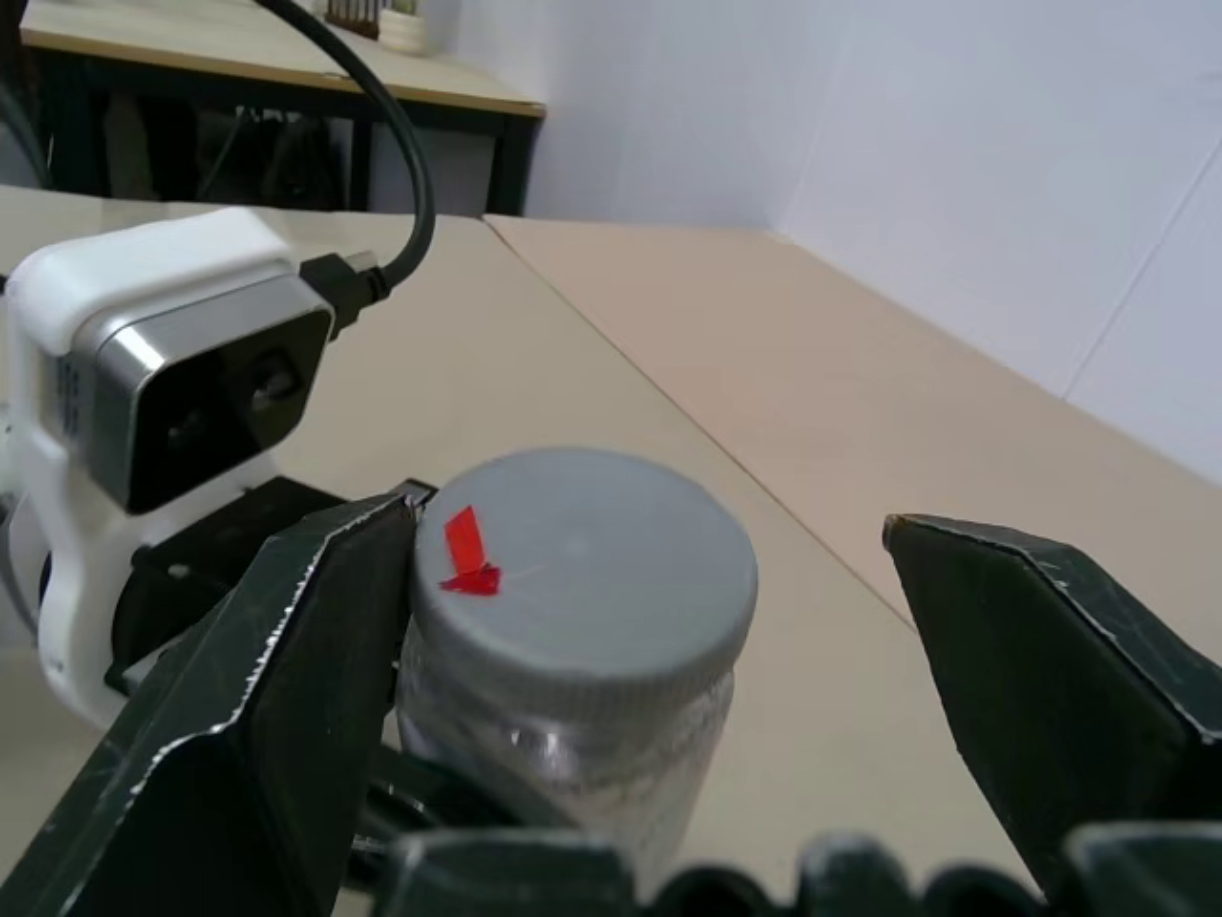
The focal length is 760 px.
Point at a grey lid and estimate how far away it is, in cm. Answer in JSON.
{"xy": [621, 610], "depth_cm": 9.3}
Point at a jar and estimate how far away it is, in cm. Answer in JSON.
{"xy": [575, 688], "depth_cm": 8.6}
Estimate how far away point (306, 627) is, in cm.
6.6
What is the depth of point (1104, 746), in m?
0.064
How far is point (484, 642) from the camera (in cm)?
8.7
